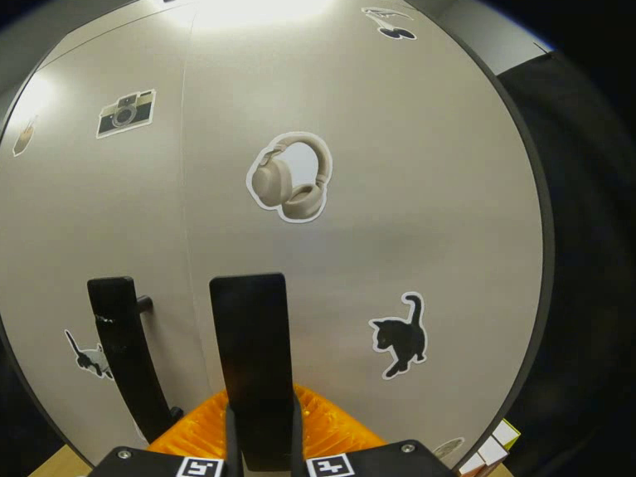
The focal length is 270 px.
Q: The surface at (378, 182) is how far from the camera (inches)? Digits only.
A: 6.2
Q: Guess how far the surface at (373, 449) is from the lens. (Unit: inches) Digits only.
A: 2.5
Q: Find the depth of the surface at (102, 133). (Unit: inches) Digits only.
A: 5.3
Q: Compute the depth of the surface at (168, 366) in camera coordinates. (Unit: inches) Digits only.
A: 5.4
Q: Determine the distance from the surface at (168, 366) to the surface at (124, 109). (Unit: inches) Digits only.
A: 8.6
